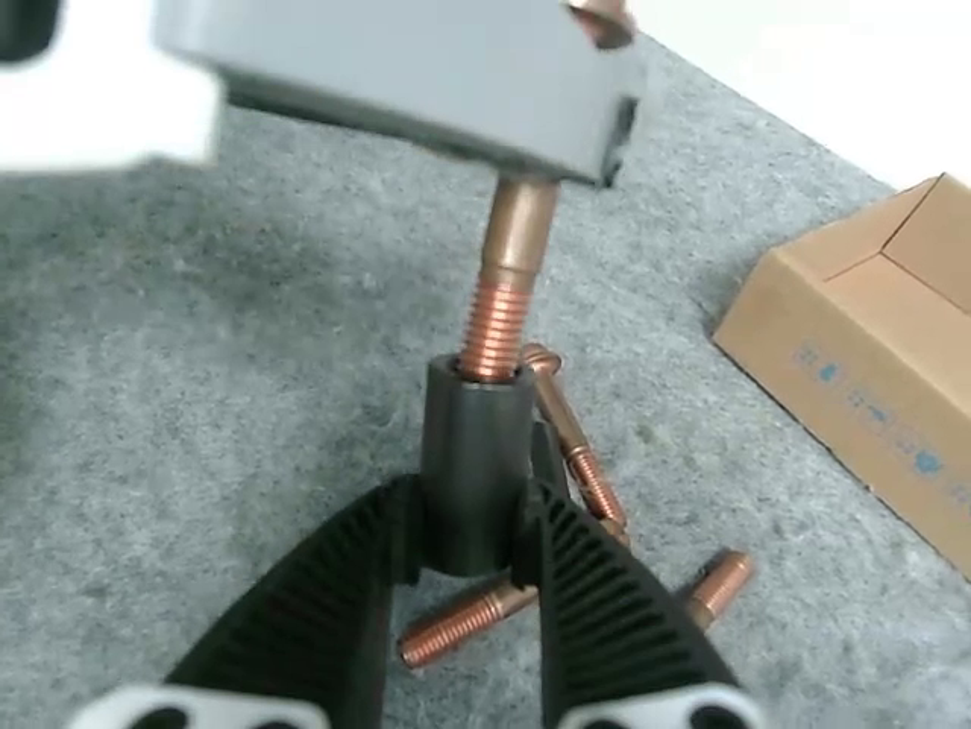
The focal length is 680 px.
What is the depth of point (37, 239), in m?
0.259
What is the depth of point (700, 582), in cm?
21.4
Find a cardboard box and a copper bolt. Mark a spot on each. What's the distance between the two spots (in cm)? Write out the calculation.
Cardboard box: pixel (847, 322), depth ≈ 23.9 cm
Copper bolt: pixel (598, 494), depth ≈ 22.5 cm
Offset across the image ≈ 10.5 cm
Depth offset = 23.9 - 22.5 = 1.4 cm
Distance = sqrt(offset across the image^2 + depth offset^2) = sqrt(10.5^2 + 1.4^2) = 10.6 cm
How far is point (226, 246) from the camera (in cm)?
27.6
